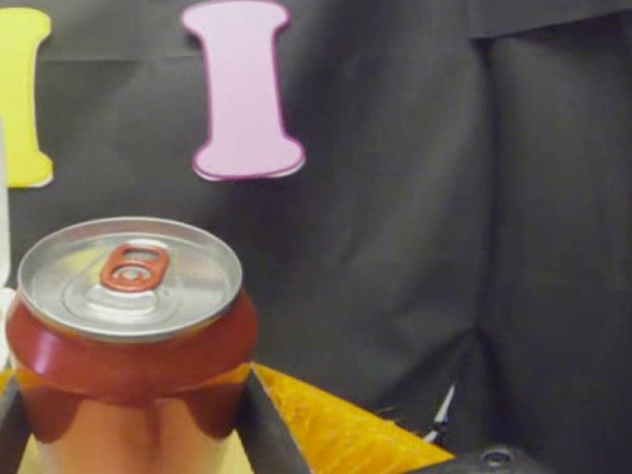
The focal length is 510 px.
The distance between the lens and the red pop can @ x=132, y=386 is 96 millimetres.
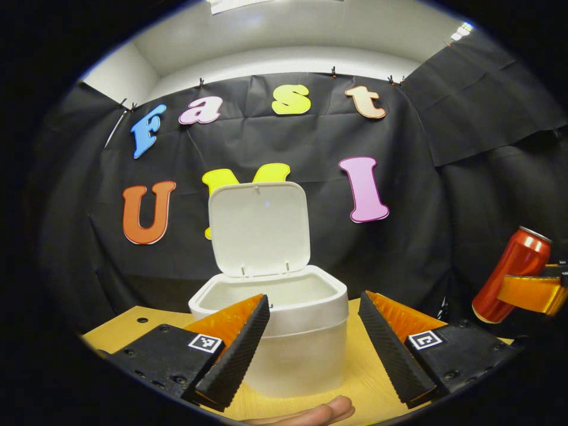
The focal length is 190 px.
The distance between the lens and point x=267, y=252 is 352 millimetres.
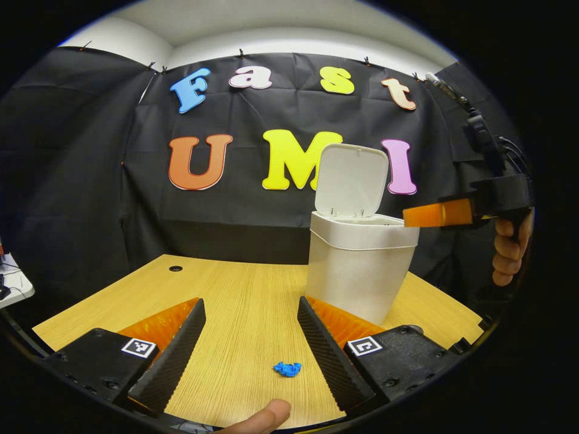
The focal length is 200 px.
The distance between the lens and the wooden table @ x=233, y=289 is 513 millimetres.
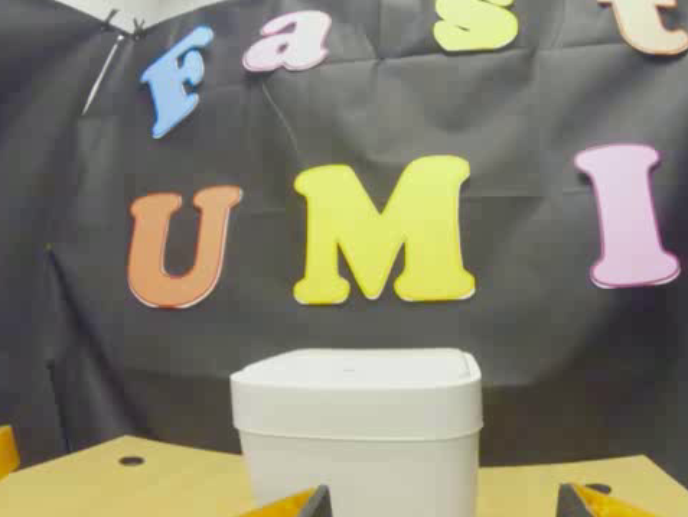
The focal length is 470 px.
The distance between the lens and point x=449, y=233 is 826 millimetres.
